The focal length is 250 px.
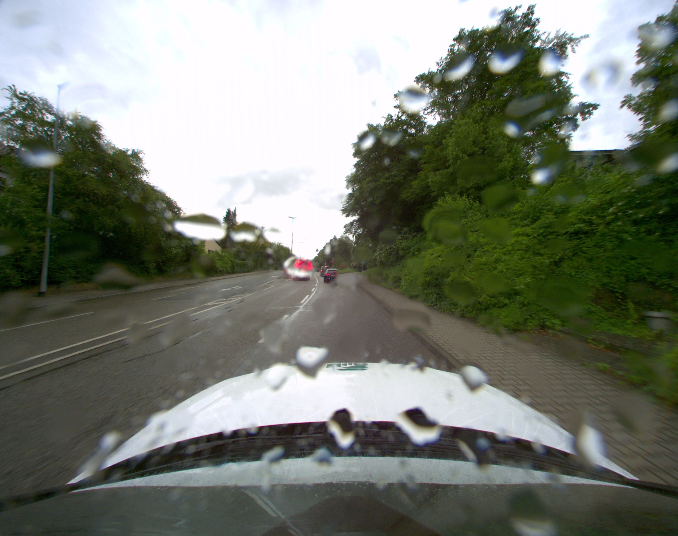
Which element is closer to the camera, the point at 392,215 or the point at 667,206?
the point at 667,206

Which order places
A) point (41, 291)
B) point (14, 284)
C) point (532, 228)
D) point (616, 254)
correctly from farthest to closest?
point (41, 291) → point (14, 284) → point (532, 228) → point (616, 254)

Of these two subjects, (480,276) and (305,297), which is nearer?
(480,276)

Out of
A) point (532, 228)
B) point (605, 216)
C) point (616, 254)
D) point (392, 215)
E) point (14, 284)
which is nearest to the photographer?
point (616, 254)

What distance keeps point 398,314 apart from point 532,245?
438cm

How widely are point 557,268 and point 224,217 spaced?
66230 mm

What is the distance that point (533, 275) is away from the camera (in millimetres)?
6545

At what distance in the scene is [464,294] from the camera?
7.06 metres

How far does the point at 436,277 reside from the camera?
346 inches

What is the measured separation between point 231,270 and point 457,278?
38430mm

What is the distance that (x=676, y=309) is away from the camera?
8.35 ft

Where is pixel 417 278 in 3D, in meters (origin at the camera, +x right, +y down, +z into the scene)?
(3.28, 0.54, 11.29)

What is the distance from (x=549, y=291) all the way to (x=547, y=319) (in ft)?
2.34

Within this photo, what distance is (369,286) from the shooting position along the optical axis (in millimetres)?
19086

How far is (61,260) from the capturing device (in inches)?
494

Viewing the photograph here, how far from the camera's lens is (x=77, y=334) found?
6126mm

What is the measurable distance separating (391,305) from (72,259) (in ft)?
54.5

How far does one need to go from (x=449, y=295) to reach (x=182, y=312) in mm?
9219

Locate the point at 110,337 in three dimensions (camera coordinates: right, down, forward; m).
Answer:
(-5.36, 1.61, 5.83)

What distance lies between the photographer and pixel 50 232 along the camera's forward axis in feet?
40.0

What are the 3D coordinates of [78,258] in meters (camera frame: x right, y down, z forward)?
(-14.57, -0.42, 13.91)

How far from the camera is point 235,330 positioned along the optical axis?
6405mm

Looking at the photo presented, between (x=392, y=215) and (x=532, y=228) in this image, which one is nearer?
(x=532, y=228)
